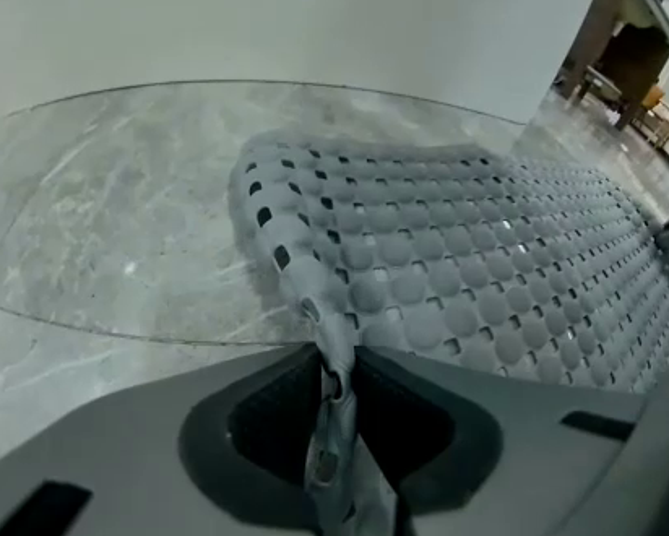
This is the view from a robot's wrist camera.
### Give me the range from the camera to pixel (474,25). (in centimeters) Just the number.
21.5

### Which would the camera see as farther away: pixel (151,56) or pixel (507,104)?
pixel (507,104)

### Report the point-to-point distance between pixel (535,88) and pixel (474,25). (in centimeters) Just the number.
18.2

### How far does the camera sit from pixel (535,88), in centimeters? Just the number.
29.3

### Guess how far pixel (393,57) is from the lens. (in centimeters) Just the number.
26.7

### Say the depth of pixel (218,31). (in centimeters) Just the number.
21.6

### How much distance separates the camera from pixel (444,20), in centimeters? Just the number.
21.4

